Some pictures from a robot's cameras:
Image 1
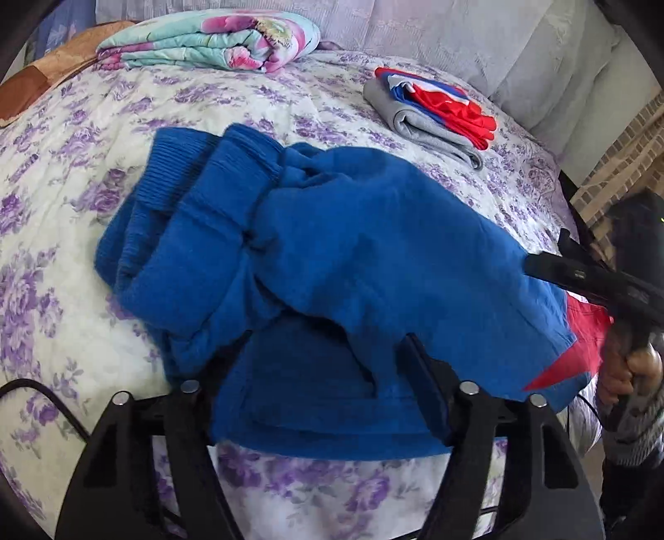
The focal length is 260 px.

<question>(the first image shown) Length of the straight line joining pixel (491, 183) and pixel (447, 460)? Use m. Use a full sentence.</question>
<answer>Pixel (447, 460) lies at a distance from pixel (491, 183) of about 0.486 metres.</answer>
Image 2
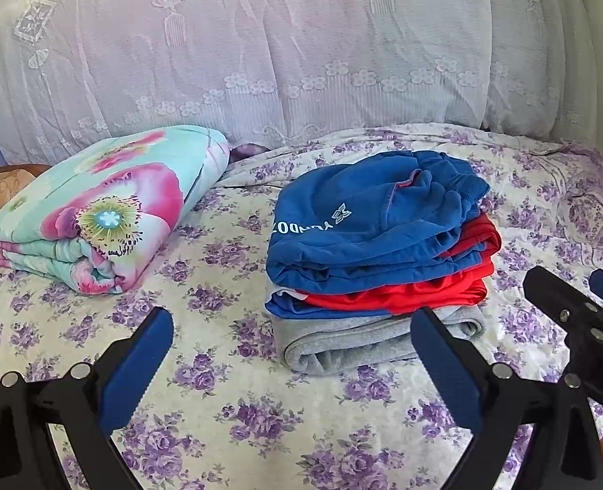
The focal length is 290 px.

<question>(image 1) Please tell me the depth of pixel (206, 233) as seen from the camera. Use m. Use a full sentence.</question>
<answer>From where the picture was taken, pixel (206, 233) is about 0.084 metres away.</answer>
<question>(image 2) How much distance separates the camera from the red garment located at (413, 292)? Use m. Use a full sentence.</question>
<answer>The estimated depth of the red garment located at (413, 292) from the camera is 0.241 metres.</answer>
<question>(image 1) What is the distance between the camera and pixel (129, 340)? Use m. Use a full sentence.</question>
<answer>Pixel (129, 340) appears at a camera distance of 0.074 metres.</answer>
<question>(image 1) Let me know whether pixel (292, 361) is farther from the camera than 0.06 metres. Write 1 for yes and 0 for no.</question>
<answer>1</answer>
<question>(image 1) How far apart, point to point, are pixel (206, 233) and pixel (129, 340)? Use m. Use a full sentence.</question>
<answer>From pixel (206, 233) to pixel (129, 340) it is 0.053 metres.</answer>
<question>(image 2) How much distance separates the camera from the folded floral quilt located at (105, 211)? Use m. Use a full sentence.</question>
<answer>From where the picture was taken, the folded floral quilt located at (105, 211) is about 0.304 metres away.</answer>
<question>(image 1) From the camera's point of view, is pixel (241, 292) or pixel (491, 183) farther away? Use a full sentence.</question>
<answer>As for pixel (491, 183) and pixel (241, 292), the farther away is pixel (491, 183).</answer>
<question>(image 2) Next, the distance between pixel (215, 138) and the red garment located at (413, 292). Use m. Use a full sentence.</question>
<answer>The estimated distance from the red garment located at (413, 292) to pixel (215, 138) is 0.512 metres.</answer>
